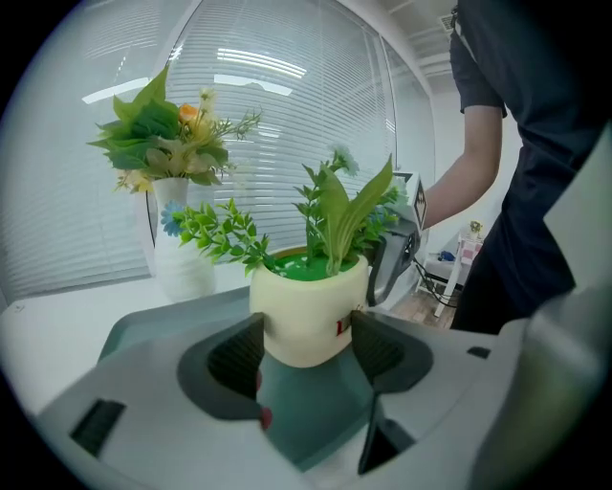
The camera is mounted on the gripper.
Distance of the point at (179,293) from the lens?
0.171m
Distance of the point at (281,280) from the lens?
0.082m
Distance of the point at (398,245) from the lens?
0.142m
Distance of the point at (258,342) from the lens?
0.074m
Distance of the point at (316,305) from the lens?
0.080m
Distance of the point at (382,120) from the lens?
0.563m
